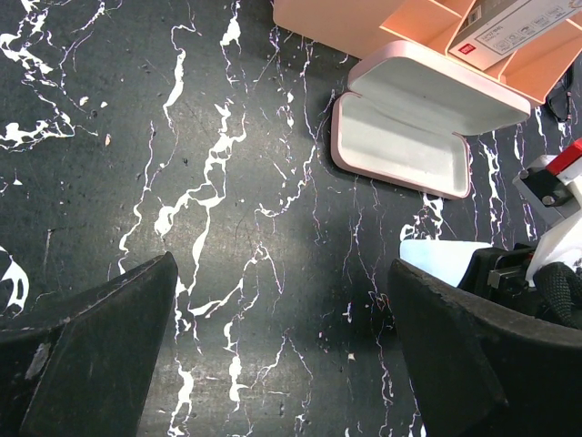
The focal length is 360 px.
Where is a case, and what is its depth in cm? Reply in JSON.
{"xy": [411, 106], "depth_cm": 32.6}
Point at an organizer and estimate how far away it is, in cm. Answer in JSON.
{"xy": [356, 27], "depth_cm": 30.4}
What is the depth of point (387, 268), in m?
0.315
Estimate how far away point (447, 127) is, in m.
0.356
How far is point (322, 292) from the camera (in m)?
0.282
